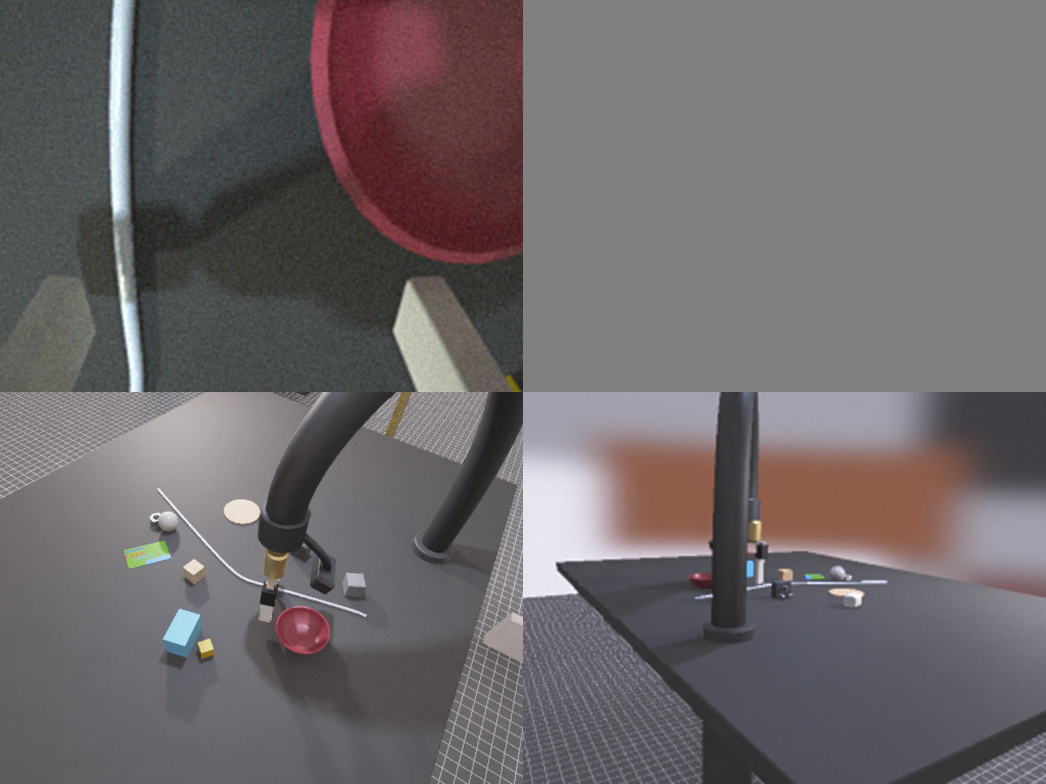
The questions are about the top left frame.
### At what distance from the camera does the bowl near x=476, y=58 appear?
About 9.5 centimeters.

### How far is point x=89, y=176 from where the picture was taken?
About 10.7 centimeters.

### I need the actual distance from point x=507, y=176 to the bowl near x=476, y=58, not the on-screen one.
About 3.5 centimeters.

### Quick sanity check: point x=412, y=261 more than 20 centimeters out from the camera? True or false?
False.

